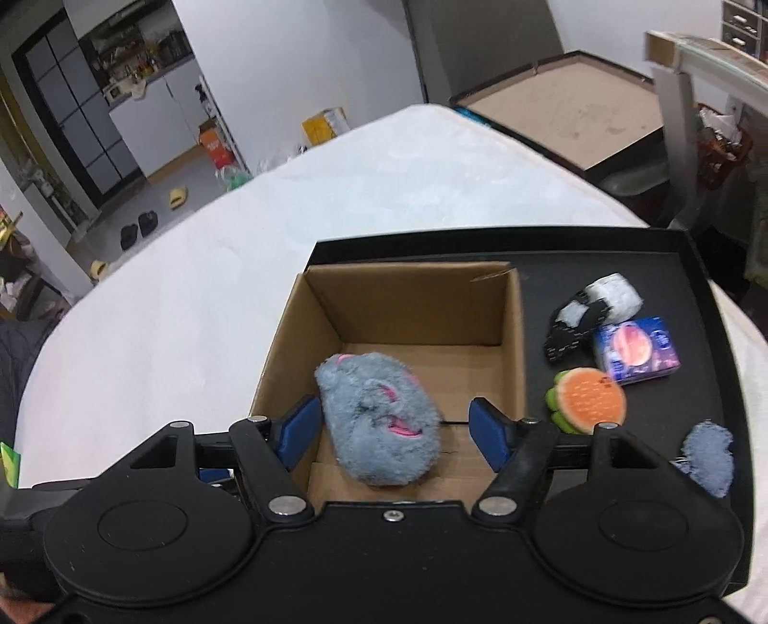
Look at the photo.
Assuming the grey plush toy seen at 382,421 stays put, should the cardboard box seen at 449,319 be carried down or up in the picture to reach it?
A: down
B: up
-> A
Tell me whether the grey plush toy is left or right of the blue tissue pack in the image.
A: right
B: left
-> B
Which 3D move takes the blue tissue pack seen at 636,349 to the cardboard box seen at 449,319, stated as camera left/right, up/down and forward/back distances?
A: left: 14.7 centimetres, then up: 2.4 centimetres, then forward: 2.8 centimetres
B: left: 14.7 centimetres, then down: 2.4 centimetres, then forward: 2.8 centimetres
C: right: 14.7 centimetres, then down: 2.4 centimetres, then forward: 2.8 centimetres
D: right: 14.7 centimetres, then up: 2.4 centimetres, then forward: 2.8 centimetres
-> A
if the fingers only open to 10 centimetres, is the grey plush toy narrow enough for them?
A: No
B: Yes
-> B
